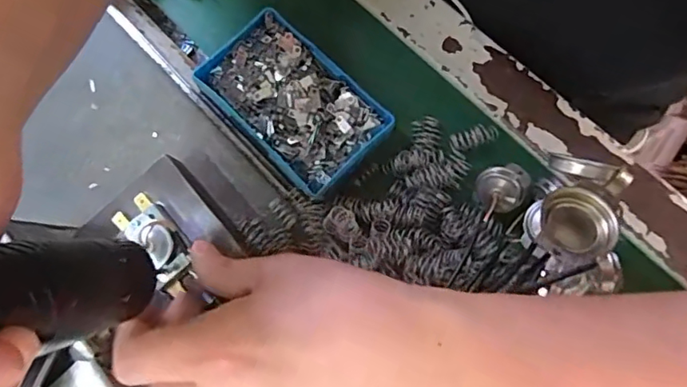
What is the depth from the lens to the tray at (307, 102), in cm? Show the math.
Opposite edges: (227, 43), (354, 170)
Actual size across the view ≈ 11.4 cm
Size in the image = √((354 − 227)² + (170 − 43)²) = 180 px
Focal length ≈ 540 px
Distance = focal length × actual size / size in the image = 540 × 11.4 / 180 = 34.2 cm
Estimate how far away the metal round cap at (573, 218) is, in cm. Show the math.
Opposite edges: (539, 222), (619, 222)
Actual size across the view ≈ 3.1 cm
Size in the image = 619 − 539 = 80 px
Distance = focal length × actual size / size in the image = 540 × 3.1 / 80 = 20.9 cm
